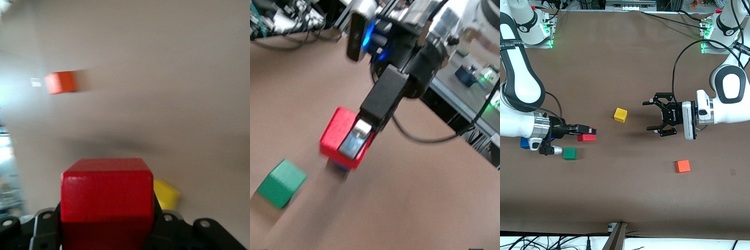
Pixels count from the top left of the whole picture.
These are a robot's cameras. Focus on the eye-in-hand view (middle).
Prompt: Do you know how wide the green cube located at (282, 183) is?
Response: 2.8 inches

